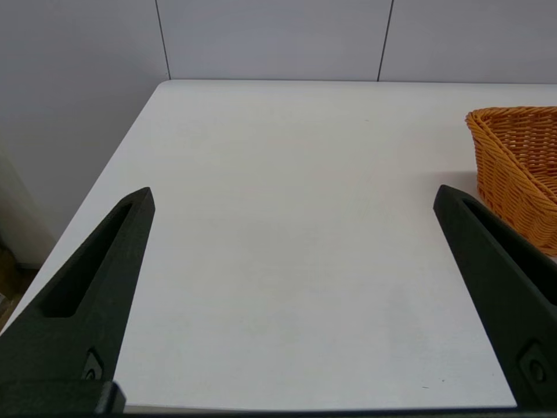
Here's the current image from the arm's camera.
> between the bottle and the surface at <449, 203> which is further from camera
This photo doesn't show any bottle.
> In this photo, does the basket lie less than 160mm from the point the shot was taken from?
no
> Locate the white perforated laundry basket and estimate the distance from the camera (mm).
I don't see the white perforated laundry basket anywhere in the frame.
